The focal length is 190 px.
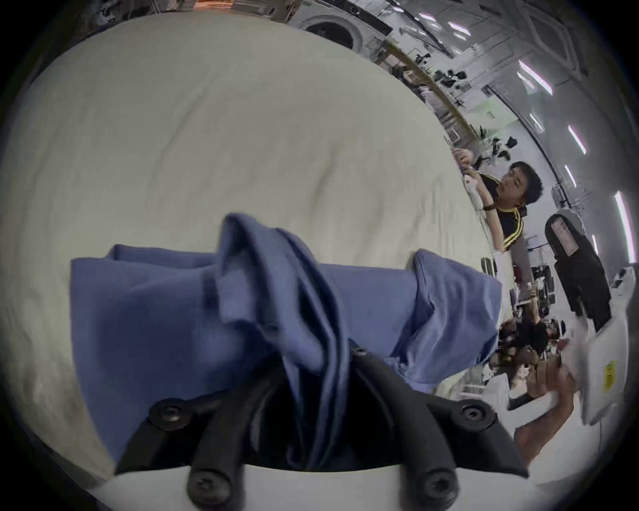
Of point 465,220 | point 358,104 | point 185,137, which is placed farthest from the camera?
point 465,220

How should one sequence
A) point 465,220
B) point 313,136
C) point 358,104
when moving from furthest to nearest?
1. point 465,220
2. point 358,104
3. point 313,136

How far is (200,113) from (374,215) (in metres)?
0.195

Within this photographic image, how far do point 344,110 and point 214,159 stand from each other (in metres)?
0.209

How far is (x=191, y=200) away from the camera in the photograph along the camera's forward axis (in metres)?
0.102

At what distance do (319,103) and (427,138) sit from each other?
1.280ft

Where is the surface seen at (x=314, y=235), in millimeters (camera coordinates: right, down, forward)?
(-4, -16, 143)

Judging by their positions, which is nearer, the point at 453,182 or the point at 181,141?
the point at 181,141

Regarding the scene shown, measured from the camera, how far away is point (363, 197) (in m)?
0.182

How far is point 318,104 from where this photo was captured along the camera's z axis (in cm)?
19.4

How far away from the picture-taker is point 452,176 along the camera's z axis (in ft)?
1.378

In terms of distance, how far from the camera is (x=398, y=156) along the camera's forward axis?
255mm

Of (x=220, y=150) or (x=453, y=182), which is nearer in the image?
(x=220, y=150)

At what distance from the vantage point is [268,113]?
0.492ft

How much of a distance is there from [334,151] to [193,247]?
16.2 cm

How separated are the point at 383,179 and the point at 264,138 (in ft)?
0.478

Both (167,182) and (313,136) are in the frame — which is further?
(313,136)

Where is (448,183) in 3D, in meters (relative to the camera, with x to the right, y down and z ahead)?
(0.310, -0.176, 0.367)

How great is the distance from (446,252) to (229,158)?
0.308 metres

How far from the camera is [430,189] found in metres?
0.286

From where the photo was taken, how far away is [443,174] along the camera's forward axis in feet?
1.200

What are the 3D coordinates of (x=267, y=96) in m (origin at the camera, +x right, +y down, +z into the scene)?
(-0.058, -0.175, 0.155)

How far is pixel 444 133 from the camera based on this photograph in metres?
0.668
